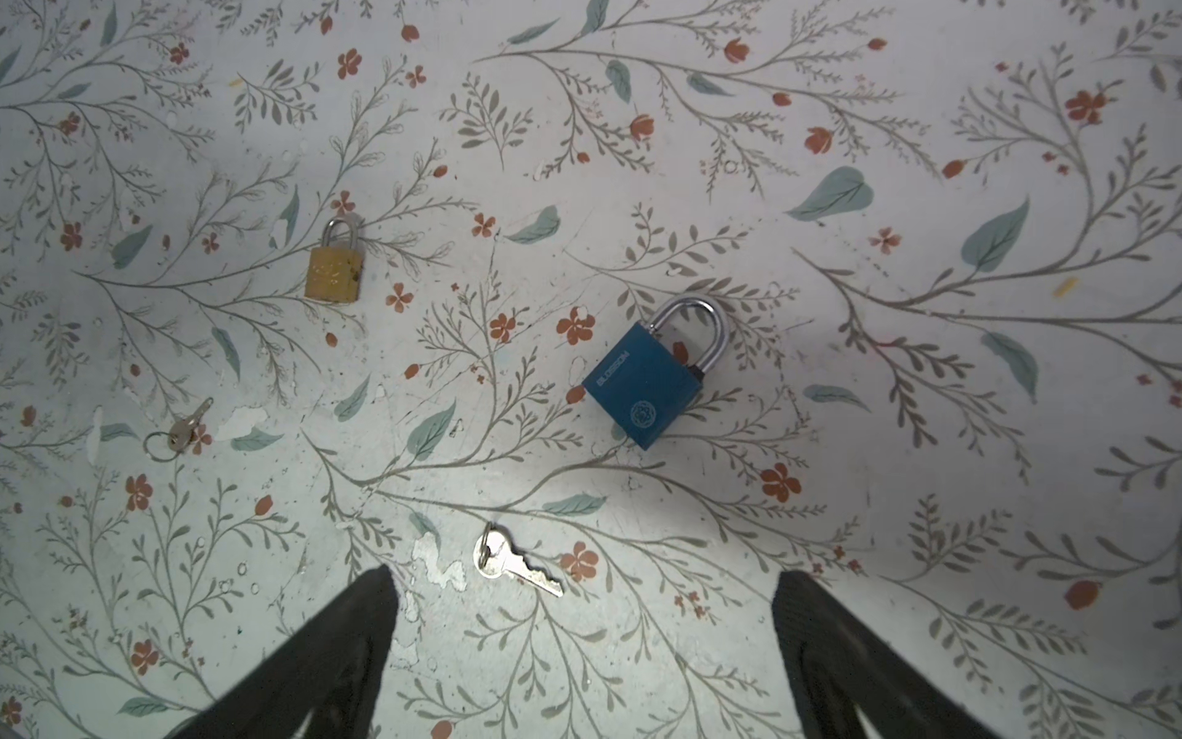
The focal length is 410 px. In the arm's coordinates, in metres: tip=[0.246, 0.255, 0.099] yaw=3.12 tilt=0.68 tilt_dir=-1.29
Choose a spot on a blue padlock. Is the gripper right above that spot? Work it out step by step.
Blue padlock: at (642, 386)
Spot straight below the gripper: (628, 521)
Offset right in the image ≈ 0.009 m
Offset up in the image ≈ 0.052 m
Image right, in the arm's axes = (cos(yaw), sin(yaw)) = (cos(3.12), sin(3.12)) = (-1.000, 0.022)
Image up, in the arm's axes = (-sin(yaw), cos(yaw)) = (-0.022, -1.000)
Move = offset right * image right + offset up * image up = 0.009 * (-1.000, 0.022) + 0.052 * (-0.022, -1.000) = (-0.010, -0.052) m
New position = tip + move = (0.246, 0.255) + (-0.010, -0.052) = (0.236, 0.203) m
Length of the move = sqrt((-0.010)^2 + (-0.052)^2) = 0.053 m
Lined up (within 0.02 m)? 0.053 >= 0.02, so no
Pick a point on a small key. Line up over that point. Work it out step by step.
Small key: at (494, 555)
Spot straight below the gripper: (628, 521)
Offset right in the image ≈ -0.060 m
Offset up in the image ≈ -0.015 m
Image right, in the arm's axes = (cos(yaw), sin(yaw)) = (cos(3.12), sin(3.12)) = (-1.000, 0.022)
Image up, in the arm's axes = (-sin(yaw), cos(yaw)) = (-0.022, -1.000)
Move = offset right * image right + offset up * image up = -0.060 * (-1.000, 0.022) + (-0.015) * (-0.022, -1.000) = (0.060, 0.014) m
New position = tip + move = (0.246, 0.255) + (0.060, 0.014) = (0.306, 0.269) m
Length of the move = sqrt(0.060^2 + 0.014^2) = 0.062 m
Already lined up (within 0.02 m)? 0.062 >= 0.02, so no
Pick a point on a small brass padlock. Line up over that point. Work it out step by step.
Small brass padlock: at (334, 265)
Spot straight below the gripper: (628, 521)
Offset right in the image ≈ -0.143 m
Offset up in the image ≈ 0.113 m
Image right, in the arm's axes = (cos(yaw), sin(yaw)) = (cos(3.12), sin(3.12)) = (-1.000, 0.022)
Image up, in the arm's axes = (-sin(yaw), cos(yaw)) = (-0.022, -1.000)
Move = offset right * image right + offset up * image up = -0.143 * (-1.000, 0.022) + 0.113 * (-0.022, -1.000) = (0.141, -0.116) m
New position = tip + move = (0.246, 0.255) + (0.141, -0.116) = (0.387, 0.139) m
Length of the move = sqrt(0.141^2 + (-0.116)^2) = 0.183 m
Already lined up (within 0.02 m)? 0.183 >= 0.02, so no
